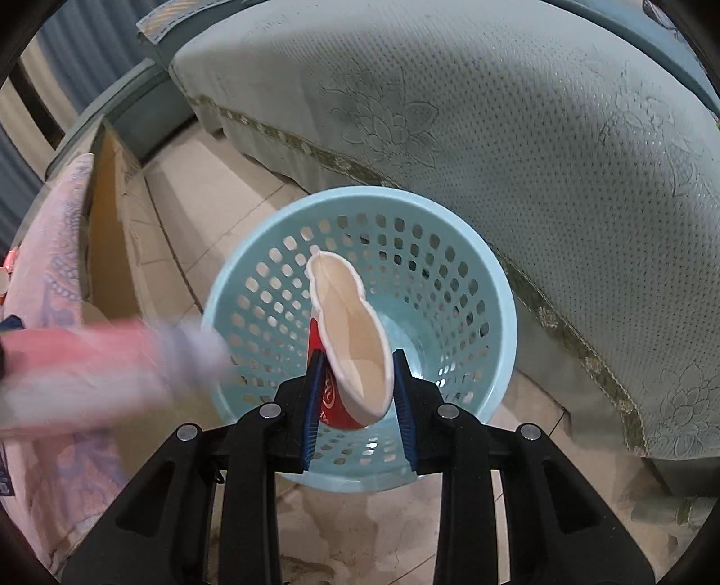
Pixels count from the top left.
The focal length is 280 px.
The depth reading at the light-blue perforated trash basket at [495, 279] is 9 inches.
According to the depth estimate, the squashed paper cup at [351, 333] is 5 inches from the camera.
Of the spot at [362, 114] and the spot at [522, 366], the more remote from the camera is the spot at [522, 366].
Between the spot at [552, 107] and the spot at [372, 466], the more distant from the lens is the spot at [372, 466].
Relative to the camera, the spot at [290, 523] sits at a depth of 14 inches.
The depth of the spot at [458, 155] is 8 inches.
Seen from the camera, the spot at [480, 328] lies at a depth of 10 inches.
